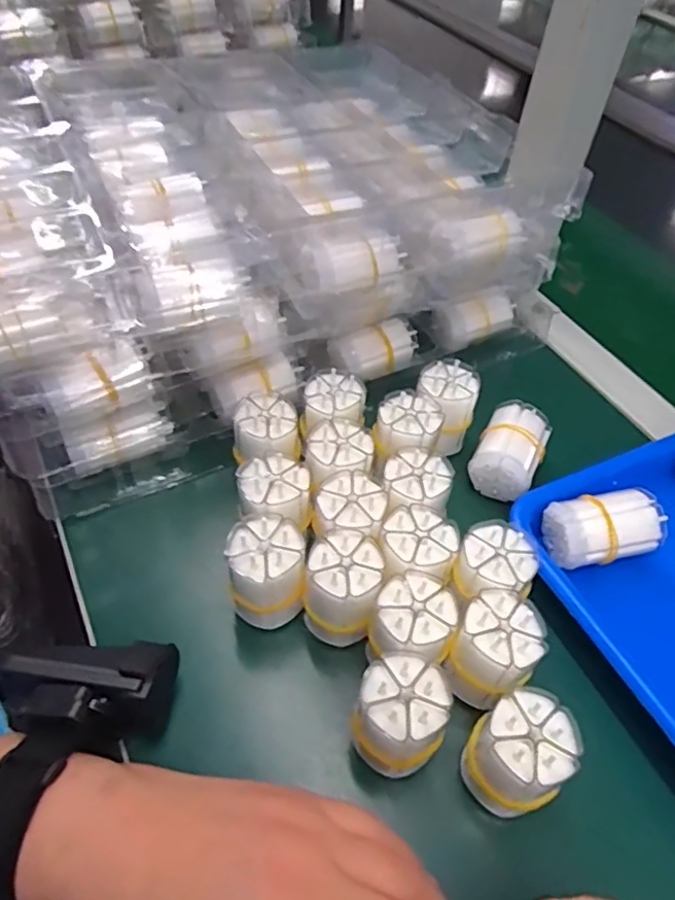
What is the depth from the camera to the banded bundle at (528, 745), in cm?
27.8
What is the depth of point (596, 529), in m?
0.35
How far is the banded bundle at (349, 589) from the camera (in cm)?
32.7
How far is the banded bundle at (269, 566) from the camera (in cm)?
33.2
